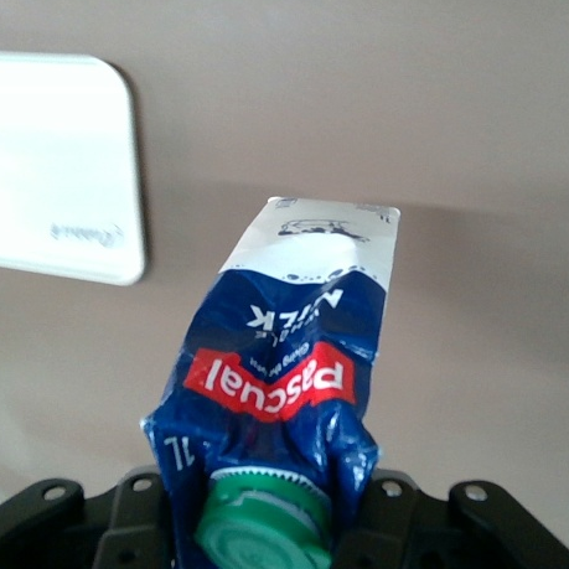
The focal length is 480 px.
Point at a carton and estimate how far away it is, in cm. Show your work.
Position in the image: (278, 372)
Edges: (170, 377), (369, 395)
Apparent size = sqrt((369 - 170)^2 + (395 - 377)^2) = 200 px
True size ≈ 5.3 cm
Depth = focal length * true size / apparent size = 480 * 5.3 / 200 = 12.7 cm
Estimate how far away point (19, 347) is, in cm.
59.7
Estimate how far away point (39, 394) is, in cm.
62.1
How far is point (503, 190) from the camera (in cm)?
38.6
